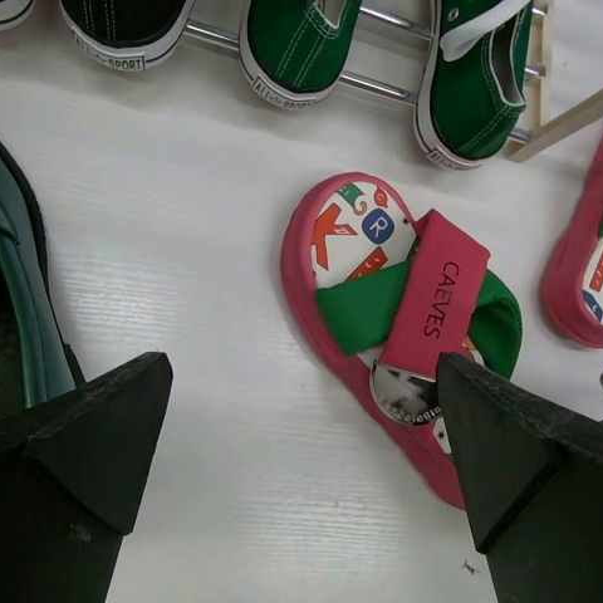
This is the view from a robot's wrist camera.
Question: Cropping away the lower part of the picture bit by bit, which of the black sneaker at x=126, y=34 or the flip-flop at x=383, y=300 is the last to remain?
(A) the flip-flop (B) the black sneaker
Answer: B

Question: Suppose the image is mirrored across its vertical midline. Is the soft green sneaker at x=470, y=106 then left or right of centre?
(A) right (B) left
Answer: B

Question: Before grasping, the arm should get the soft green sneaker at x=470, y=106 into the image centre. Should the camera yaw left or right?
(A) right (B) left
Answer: A

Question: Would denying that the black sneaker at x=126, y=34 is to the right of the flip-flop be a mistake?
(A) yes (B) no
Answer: B

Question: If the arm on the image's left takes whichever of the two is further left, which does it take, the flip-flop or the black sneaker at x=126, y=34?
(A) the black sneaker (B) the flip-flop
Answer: A

